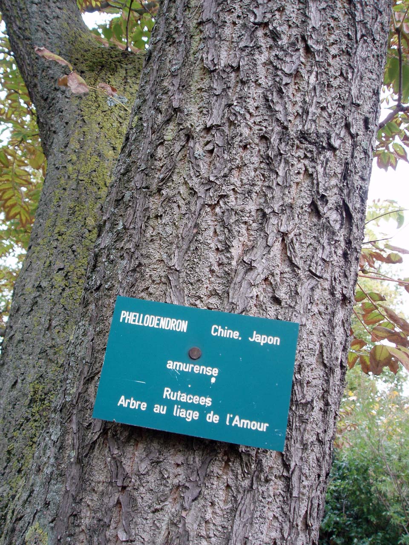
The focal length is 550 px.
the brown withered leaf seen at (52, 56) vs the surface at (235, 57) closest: surface at (235, 57)
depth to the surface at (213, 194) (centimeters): 44.0
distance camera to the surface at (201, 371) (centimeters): 40.2
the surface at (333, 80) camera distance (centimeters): 46.1
